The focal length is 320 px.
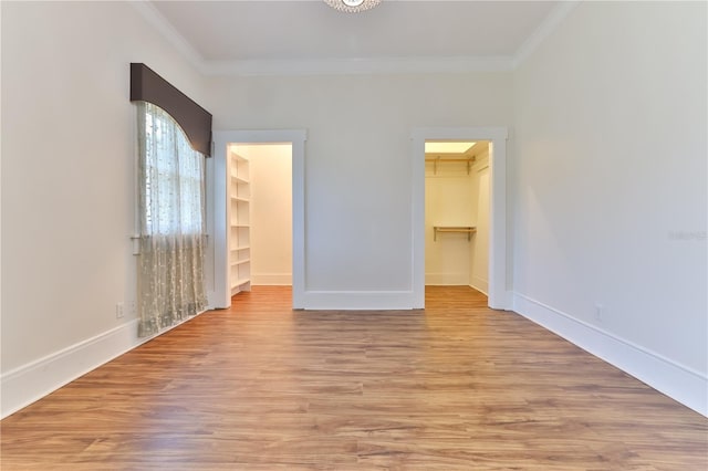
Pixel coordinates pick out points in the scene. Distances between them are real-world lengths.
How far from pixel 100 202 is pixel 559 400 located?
3219mm

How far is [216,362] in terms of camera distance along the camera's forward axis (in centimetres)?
235

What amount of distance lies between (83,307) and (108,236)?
0.53 meters

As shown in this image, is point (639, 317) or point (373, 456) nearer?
point (373, 456)

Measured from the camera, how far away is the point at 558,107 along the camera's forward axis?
3.01 metres

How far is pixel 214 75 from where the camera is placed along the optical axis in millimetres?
3936

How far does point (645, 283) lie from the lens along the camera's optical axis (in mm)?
2066

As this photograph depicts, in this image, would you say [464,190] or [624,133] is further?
[464,190]

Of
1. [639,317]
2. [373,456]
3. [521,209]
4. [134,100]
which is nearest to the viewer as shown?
[373,456]

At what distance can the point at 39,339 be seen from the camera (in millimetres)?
1885

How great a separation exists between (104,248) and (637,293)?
3.70 m

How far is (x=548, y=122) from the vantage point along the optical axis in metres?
3.18

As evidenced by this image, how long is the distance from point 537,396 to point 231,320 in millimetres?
2868

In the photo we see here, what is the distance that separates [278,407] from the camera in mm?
1727

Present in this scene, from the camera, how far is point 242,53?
12.2 ft

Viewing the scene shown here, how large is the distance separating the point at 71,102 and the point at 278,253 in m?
3.84

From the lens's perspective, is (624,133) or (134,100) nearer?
(624,133)

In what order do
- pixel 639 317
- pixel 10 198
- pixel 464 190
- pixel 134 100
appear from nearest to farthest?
pixel 10 198 < pixel 639 317 < pixel 134 100 < pixel 464 190

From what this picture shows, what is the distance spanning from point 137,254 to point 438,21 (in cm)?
344

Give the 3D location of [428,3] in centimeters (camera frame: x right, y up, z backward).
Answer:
(66, 205, -287)

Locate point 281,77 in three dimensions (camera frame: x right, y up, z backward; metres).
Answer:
(-0.88, 1.91, -3.93)

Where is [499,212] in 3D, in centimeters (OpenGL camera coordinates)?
(175, 27, -390)

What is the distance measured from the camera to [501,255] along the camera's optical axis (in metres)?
3.91
